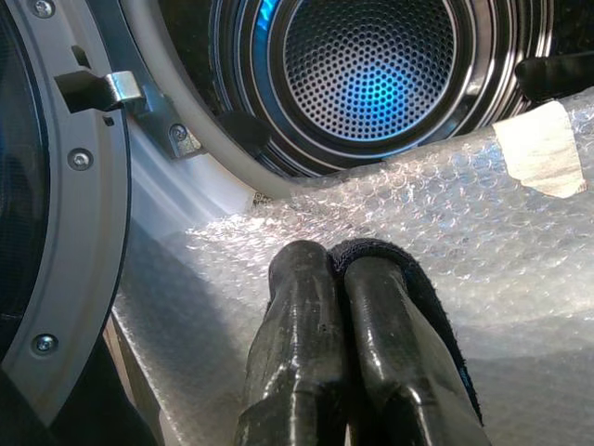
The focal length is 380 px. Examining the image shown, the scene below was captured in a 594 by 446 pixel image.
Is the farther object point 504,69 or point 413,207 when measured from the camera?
point 504,69

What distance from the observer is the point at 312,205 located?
0.21 metres

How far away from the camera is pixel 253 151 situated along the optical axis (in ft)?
0.81

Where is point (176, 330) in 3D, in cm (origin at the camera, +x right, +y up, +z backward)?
(-7.6, -6.8, -23.5)

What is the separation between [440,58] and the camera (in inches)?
29.22

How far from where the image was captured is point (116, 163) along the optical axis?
0.20 m

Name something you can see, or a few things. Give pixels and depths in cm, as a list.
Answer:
- open steel drum [368, 74]: 77.2 cm

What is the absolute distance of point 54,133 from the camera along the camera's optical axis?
0.614 feet

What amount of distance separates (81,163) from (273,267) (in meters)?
0.15

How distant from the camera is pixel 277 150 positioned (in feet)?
2.65

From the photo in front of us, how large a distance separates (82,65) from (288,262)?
7.18 inches

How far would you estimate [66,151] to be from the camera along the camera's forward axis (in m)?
0.19

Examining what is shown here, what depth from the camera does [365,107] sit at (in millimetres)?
795

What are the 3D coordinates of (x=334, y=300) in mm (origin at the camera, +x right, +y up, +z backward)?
(7, -15, -72)

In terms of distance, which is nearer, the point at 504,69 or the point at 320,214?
the point at 320,214

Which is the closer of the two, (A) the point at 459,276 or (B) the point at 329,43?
(A) the point at 459,276

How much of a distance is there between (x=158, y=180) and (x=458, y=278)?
183 mm

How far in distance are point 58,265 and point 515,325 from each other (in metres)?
0.23
